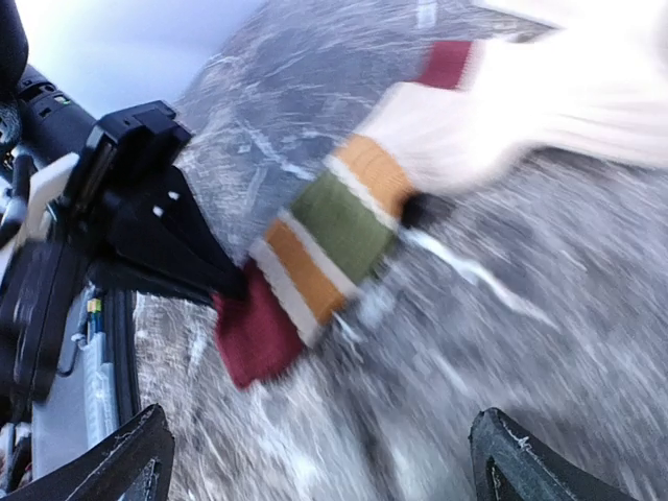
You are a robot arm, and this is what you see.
- Is point (309, 391) more distant from the camera than 90mm?
(A) No
(B) Yes
- B
- So how far away from us is point (61, 20) in this picture?
(A) 222mm
(B) 362mm
(C) 136mm
(D) 589mm
- B
- For this photo, is point (259, 343) or point (631, 324) closer to the camera?
(A) point (631, 324)
(B) point (259, 343)
- A
- how far away is point (423, 90) from the camera in this shot
(A) 157mm
(B) 84mm
- A
